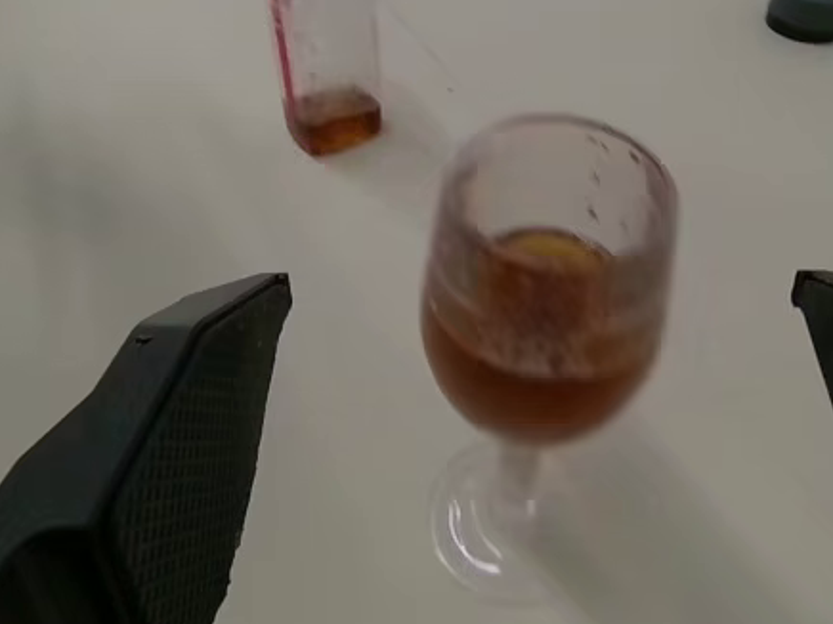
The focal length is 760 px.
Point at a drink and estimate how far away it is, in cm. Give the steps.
Location: (327, 121)
Edges: (292, 132), (378, 107)
Apparent span = √((378 - 292)² + (132 - 107)²) = 90 px
True span ≈ 5.5 cm
Distance from the camera = focal length · true span / apparent span = 760 · 5.5 / 90 = 46.4 cm
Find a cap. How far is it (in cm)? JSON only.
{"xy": [811, 6], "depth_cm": 57.5}
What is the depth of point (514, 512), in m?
0.303
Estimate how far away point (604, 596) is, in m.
0.280
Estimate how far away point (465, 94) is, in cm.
52.7
